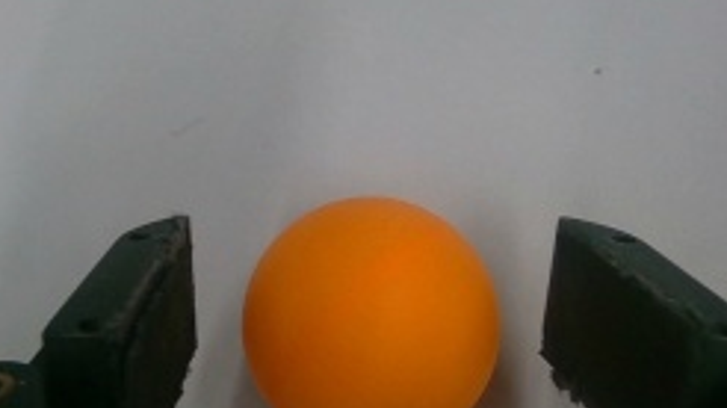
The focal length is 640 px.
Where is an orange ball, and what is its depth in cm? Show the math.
Position in the image: (370, 323)
Endpoints: (243, 328), (500, 328)
Size in the image = 500 − 243 = 257 px
Real size ≈ 4.0 cm
Distance = focal length × real size ÷ size in the image = 640 × 4.0 ÷ 257 = 10.0 cm
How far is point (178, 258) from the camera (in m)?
0.089
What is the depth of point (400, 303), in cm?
9.1
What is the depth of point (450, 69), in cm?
14.6
